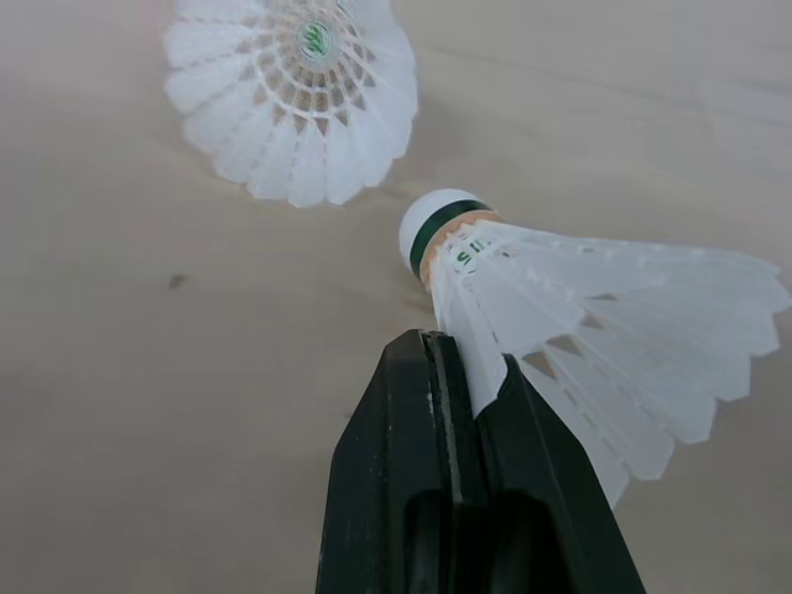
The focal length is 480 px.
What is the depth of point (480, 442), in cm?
6.2
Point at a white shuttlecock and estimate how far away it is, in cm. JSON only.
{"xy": [295, 92], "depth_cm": 14.3}
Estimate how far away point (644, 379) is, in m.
0.111
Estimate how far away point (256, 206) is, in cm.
13.5
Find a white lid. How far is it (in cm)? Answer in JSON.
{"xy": [430, 203], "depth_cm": 12.3}
